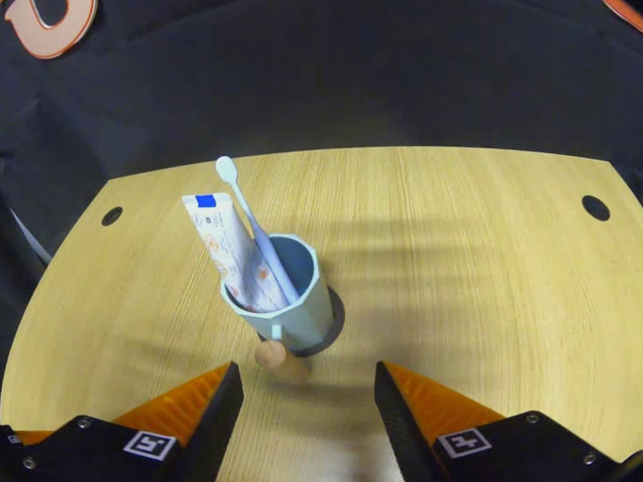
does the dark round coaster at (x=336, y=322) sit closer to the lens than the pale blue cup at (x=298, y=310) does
No
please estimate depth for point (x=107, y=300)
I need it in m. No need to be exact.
0.33 meters
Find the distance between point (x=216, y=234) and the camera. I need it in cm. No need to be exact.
18 centimeters
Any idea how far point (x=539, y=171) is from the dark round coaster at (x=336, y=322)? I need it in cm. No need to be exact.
38 centimeters
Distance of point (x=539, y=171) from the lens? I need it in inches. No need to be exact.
14 inches
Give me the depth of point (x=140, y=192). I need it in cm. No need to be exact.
48 centimeters
